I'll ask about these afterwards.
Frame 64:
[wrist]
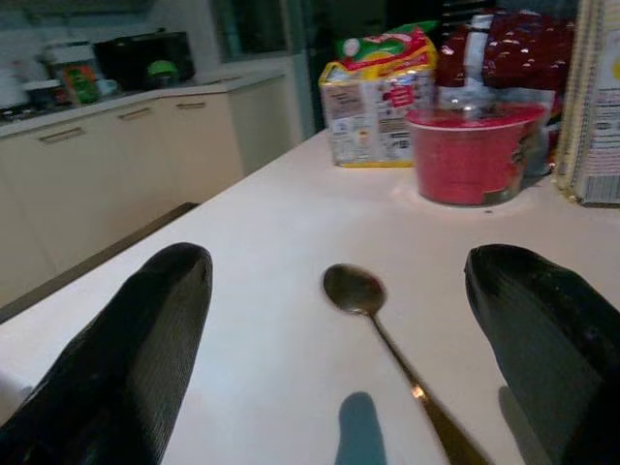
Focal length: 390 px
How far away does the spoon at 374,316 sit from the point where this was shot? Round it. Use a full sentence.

The depth of the spoon at 374,316 is 0.25 m.

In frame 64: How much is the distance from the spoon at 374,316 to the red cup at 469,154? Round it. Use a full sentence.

The red cup at 469,154 lies at a distance from the spoon at 374,316 of about 0.19 m.

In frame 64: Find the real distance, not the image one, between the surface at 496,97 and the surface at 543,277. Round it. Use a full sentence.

The segment joining the surface at 496,97 and the surface at 543,277 has a length of 0.40 m.

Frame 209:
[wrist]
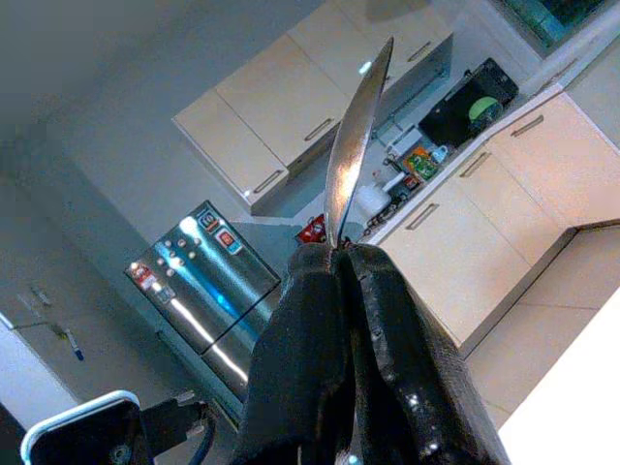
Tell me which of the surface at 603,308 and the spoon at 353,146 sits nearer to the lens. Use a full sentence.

Between the surface at 603,308 and the spoon at 353,146, the one closer to the camera is the spoon at 353,146.

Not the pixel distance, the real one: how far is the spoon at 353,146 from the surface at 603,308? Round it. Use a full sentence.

The spoon at 353,146 and the surface at 603,308 sit about 0.35 m from each other.

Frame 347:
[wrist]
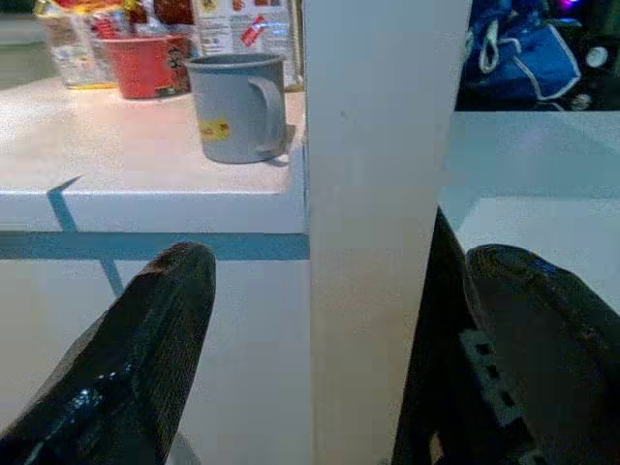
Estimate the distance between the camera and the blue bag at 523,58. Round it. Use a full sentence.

Looking through the camera, the blue bag at 523,58 is about 0.78 m away.

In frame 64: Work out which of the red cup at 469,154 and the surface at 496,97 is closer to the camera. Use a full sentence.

Of the red cup at 469,154 and the surface at 496,97, nearest the camera position is the red cup at 469,154.

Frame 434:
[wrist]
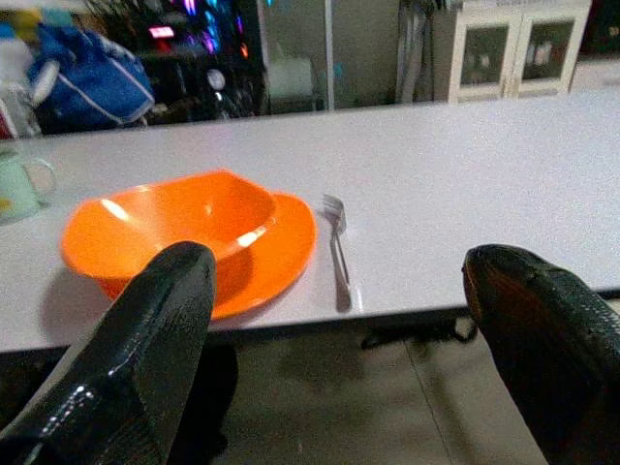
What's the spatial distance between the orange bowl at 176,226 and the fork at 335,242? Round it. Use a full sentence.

The vector from the orange bowl at 176,226 to the fork at 335,242 has a length of 0.16 m.

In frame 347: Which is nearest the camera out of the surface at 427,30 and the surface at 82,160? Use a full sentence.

Out of the surface at 427,30 and the surface at 82,160, closest to the camera is the surface at 427,30.

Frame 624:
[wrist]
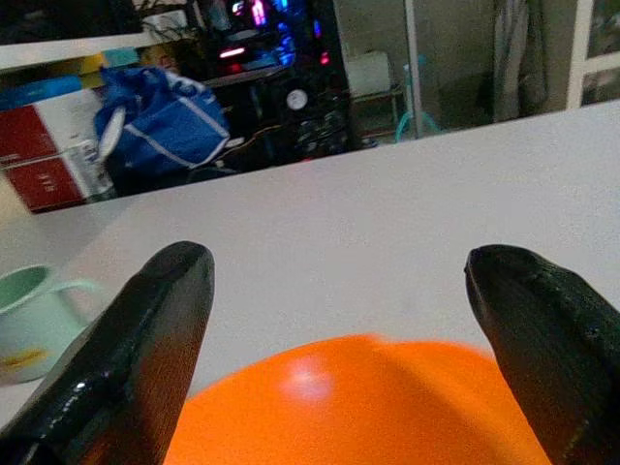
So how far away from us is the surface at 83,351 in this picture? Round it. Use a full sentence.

The distance between the lens and the surface at 83,351 is 0.06 m.

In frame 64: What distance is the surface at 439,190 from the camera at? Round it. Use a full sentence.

The camera is separated from the surface at 439,190 by 0.38 m.

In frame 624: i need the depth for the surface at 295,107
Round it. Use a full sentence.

The distance from the camera to the surface at 295,107 is 0.93 m.

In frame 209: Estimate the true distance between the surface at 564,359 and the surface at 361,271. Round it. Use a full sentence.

The actual distance between the surface at 564,359 and the surface at 361,271 is close to 0.33 m.

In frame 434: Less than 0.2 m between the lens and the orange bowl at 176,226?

No

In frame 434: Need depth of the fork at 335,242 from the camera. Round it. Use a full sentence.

The fork at 335,242 has a depth from the camera of 0.36 m.

